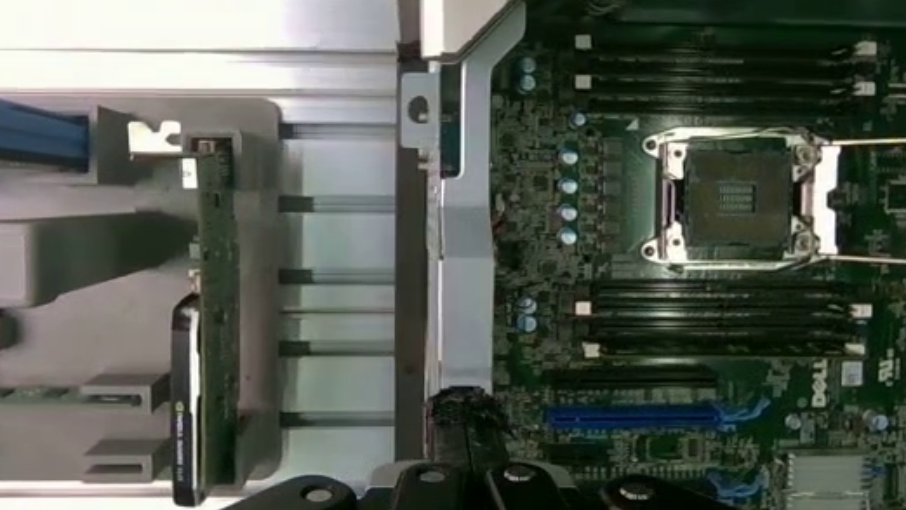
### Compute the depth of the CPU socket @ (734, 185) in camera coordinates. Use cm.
36.1 cm

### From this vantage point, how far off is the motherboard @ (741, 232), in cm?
36.2 cm

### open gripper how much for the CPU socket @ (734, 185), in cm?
7.9 cm

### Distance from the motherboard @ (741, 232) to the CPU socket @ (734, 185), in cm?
2.5 cm

